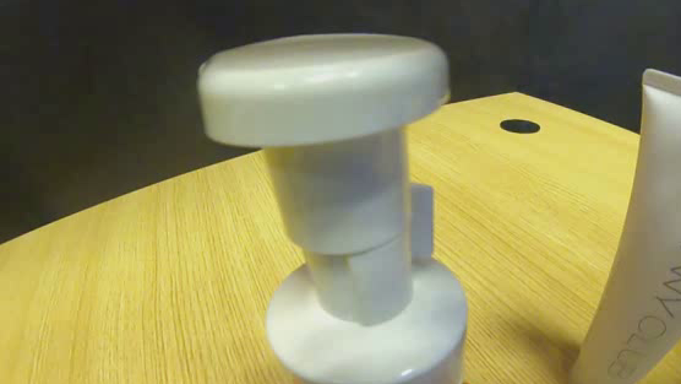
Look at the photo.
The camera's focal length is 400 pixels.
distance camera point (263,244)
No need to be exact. 32 cm.
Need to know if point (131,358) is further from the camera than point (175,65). Nope.
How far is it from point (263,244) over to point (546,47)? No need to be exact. 62 cm.
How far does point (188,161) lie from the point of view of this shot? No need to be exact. 48 cm.
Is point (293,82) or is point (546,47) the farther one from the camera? Point (546,47).
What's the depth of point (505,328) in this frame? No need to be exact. 20 cm.
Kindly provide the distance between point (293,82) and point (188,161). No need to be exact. 47 cm.
